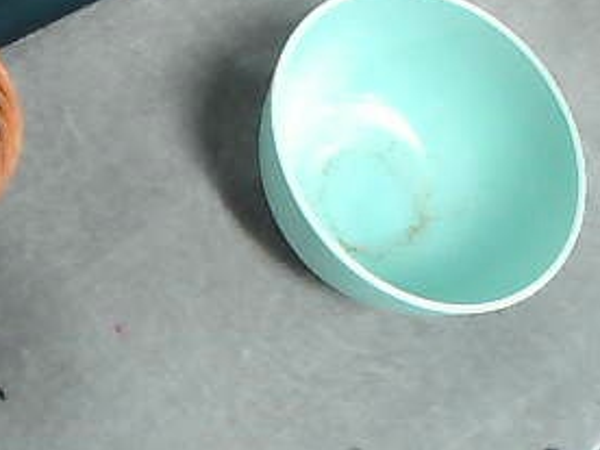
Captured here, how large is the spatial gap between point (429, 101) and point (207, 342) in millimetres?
130

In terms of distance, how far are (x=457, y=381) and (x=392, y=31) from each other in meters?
0.134

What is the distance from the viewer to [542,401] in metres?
0.382

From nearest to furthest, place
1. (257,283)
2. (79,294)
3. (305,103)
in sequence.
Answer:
(79,294) → (257,283) → (305,103)

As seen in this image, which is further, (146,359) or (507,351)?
(507,351)

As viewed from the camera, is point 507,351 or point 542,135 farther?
point 507,351

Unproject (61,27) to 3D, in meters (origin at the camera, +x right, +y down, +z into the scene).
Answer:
(-0.085, -0.071, 0.355)

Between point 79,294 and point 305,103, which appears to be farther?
point 305,103

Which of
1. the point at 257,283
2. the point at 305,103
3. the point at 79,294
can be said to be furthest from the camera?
the point at 305,103

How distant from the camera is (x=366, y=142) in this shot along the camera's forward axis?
0.391m

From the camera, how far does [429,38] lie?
375 mm

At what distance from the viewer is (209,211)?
0.354m

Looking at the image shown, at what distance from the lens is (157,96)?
36.1cm

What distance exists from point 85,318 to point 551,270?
6.09 inches

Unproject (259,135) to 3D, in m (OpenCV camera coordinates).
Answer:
(-0.014, -0.031, 0.339)

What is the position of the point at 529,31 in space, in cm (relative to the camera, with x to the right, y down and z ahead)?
(10.2, -8.6, 44.5)

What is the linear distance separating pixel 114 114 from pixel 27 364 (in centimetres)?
9.5

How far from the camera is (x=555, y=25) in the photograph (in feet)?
1.482

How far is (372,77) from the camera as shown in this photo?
15.24 inches

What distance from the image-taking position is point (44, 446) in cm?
30.4

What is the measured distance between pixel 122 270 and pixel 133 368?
3.4 centimetres

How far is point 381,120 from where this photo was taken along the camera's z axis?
0.396 m

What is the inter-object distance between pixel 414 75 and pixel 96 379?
168 mm
